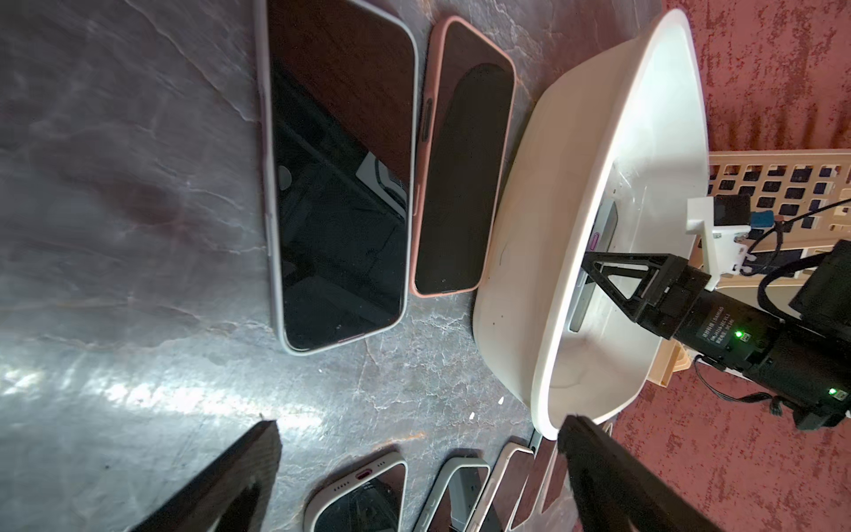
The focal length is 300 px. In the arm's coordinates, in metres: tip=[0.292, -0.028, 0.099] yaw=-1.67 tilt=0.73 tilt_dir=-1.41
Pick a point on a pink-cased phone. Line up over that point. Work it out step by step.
Pink-cased phone: at (439, 34)
Spot straight below the gripper: (325, 335)
Error right in the picture ≈ 0.079 m
Error up in the picture ≈ 0.141 m
Picture right, in the arm's axes = (cos(yaw), sin(yaw)) = (cos(-1.67), sin(-1.67)) = (-0.099, -0.995)
Picture up, in the arm's axes = (-sin(yaw), cos(yaw)) = (0.995, -0.099)
Move = error right × picture right + error up × picture up = 0.079 × (-0.099, -0.995) + 0.141 × (0.995, -0.099) = (0.132, -0.093) m
Goal = tip + move = (0.292, -0.028) + (0.132, -0.093) = (0.424, -0.121) m
Length of the move = √(0.132² + (-0.093)²) = 0.161 m
Already lined up (within 0.02 m)? 0.161 ≥ 0.02, so no
